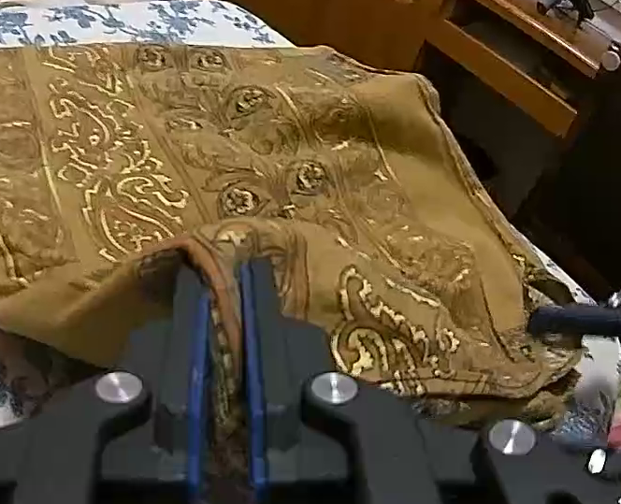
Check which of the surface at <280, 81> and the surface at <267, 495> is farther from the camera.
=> Looks like the surface at <280, 81>.
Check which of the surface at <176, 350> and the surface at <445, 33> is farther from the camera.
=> Looks like the surface at <445, 33>.
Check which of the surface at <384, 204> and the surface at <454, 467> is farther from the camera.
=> Looks like the surface at <384, 204>.
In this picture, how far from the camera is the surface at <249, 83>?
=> 0.352 metres or so.
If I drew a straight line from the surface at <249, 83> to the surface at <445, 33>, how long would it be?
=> Estimated: 1.062 metres.
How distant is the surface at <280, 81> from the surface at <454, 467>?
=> roughly 0.320 metres
